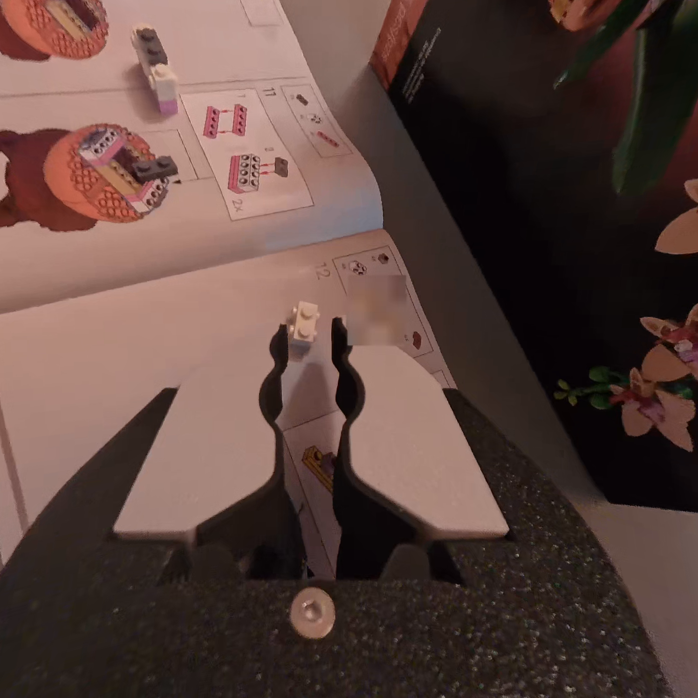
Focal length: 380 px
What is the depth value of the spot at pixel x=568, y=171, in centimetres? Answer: roughly 14.8cm
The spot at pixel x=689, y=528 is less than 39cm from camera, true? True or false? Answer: true
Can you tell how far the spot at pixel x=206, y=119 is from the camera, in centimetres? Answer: roughly 17.3cm
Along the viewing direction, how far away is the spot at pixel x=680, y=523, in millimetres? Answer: roughly 192mm
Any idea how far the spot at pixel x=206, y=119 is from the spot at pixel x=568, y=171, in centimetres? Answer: roughly 15.7cm
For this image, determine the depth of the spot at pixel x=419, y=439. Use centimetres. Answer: roughly 8.2cm
